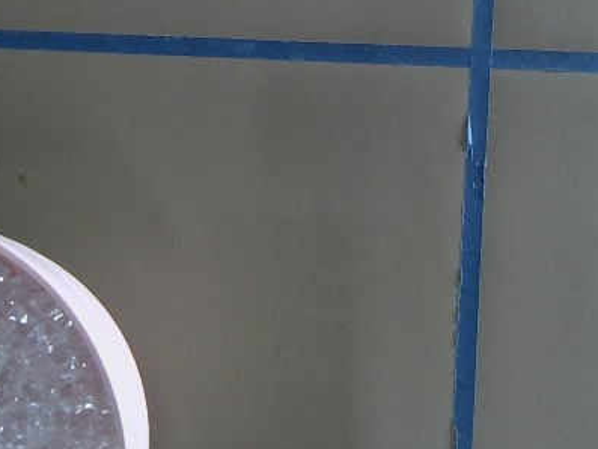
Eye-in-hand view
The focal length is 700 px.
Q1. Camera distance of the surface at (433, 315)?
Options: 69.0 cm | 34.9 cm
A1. 34.9 cm

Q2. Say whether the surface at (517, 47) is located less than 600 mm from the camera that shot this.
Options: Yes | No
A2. Yes

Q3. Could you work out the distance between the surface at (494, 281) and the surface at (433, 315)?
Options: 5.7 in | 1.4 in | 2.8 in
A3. 1.4 in

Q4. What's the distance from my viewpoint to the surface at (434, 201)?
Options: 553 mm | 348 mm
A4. 348 mm

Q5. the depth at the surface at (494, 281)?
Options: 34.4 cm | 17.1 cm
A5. 34.4 cm

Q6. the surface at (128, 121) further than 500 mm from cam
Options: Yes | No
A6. No

